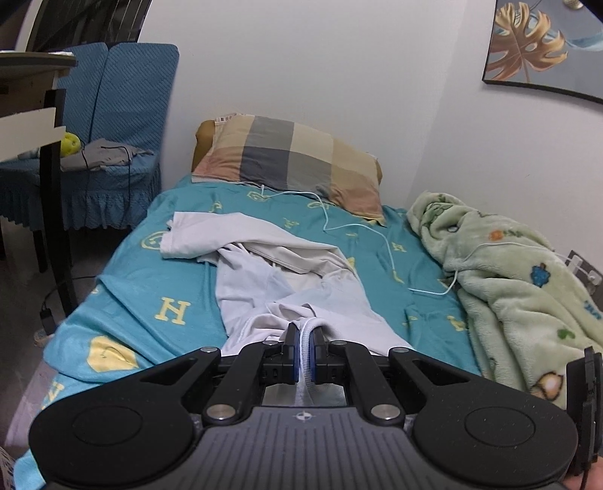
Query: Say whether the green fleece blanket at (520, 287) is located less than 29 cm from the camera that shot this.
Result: no
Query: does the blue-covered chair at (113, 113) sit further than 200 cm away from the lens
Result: no
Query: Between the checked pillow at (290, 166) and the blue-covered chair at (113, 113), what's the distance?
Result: 85 cm
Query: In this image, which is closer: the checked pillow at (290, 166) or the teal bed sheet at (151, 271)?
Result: the teal bed sheet
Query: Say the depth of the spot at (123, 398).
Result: 6 cm
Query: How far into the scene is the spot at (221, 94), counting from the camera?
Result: 105 cm
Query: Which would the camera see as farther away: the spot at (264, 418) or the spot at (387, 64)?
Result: the spot at (387, 64)
